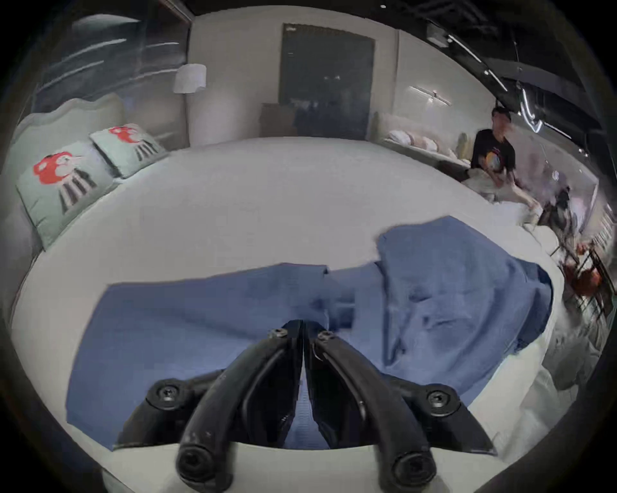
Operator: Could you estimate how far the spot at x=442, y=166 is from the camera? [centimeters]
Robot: 141.7 centimeters
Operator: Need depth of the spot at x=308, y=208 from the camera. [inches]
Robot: 10.3 inches
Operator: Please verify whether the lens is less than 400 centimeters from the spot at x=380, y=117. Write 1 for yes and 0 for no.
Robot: 1
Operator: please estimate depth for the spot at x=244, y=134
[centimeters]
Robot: 223.0 centimeters
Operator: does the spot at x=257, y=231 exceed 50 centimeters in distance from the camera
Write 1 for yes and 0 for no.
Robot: 0
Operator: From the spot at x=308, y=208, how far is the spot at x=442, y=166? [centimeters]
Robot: 193.6 centimeters
